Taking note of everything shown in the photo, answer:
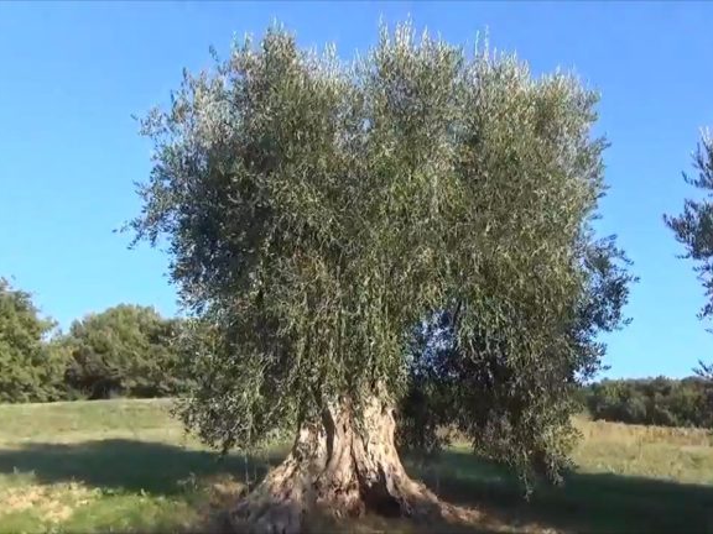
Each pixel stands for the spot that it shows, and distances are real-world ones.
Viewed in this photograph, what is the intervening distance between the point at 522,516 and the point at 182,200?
11.0 metres

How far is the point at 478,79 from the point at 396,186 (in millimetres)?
4035

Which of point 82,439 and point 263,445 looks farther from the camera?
point 82,439

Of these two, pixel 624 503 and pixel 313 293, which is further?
pixel 624 503

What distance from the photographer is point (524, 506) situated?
82.5ft

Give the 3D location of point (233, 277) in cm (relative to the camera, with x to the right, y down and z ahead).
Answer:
(-262, 22, 2139)

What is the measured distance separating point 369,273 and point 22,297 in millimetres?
57933

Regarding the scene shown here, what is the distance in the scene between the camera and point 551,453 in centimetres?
2371

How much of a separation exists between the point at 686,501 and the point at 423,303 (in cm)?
1063

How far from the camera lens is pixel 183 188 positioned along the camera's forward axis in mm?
22317

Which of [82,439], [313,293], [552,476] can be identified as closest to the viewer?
[313,293]

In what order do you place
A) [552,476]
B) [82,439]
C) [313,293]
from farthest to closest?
[82,439]
[552,476]
[313,293]

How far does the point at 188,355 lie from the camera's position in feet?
73.4

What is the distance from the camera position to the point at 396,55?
21296mm

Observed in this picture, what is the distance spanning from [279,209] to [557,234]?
6340 millimetres

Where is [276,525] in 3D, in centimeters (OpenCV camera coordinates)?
(-161, 524, 2023)

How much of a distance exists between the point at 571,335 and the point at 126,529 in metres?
11.1

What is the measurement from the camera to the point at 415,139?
68.2ft

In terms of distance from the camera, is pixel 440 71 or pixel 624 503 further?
pixel 624 503

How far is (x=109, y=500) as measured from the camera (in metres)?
23.0

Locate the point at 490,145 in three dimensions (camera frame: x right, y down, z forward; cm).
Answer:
(291, -265, 2161)

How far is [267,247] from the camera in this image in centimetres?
2058

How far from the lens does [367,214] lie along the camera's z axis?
2035 centimetres
